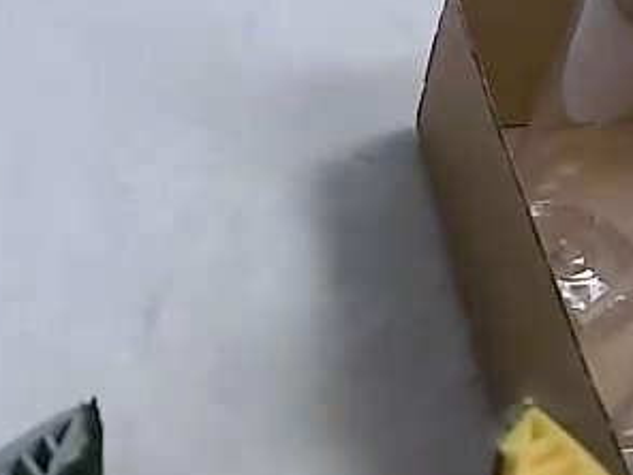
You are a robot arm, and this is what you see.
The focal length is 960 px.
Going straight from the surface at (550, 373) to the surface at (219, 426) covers 8.0 centimetres.
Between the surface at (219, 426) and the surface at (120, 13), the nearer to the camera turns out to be the surface at (219, 426).
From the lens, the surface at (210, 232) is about 27.9 centimetres away.
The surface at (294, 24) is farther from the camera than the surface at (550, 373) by 12.4 centimetres.
